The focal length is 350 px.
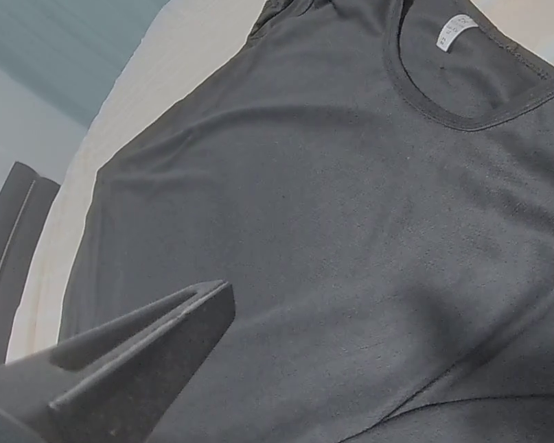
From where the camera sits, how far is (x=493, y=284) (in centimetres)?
13.1

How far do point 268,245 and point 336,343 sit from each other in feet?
0.29

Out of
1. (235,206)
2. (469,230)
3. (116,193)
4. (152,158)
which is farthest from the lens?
(116,193)

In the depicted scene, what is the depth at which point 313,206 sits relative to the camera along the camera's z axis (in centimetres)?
23.2

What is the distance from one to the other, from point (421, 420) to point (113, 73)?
2.40 m

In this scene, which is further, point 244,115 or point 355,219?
point 244,115

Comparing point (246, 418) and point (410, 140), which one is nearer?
point (410, 140)

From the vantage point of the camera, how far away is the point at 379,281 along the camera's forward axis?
0.580ft

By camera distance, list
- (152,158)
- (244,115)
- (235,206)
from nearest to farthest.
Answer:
(235,206) < (244,115) < (152,158)

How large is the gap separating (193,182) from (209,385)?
19.4cm

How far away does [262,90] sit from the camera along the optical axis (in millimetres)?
342

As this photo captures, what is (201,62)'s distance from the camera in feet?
1.76

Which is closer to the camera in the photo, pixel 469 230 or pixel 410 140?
pixel 469 230

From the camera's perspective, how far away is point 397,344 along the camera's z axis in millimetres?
157

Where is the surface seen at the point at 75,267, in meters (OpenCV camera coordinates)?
(-0.308, 0.083, 0.553)

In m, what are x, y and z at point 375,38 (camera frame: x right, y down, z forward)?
(0.073, -0.142, 0.247)

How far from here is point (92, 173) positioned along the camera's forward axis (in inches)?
29.08

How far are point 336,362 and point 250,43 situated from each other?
14.58 inches

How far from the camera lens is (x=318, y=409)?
0.583 feet

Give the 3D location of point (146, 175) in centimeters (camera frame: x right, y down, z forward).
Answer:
(-17.1, -5.3, 47.3)

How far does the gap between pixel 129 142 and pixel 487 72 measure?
573 mm

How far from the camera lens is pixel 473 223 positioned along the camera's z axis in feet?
0.48

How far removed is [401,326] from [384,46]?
0.20 m
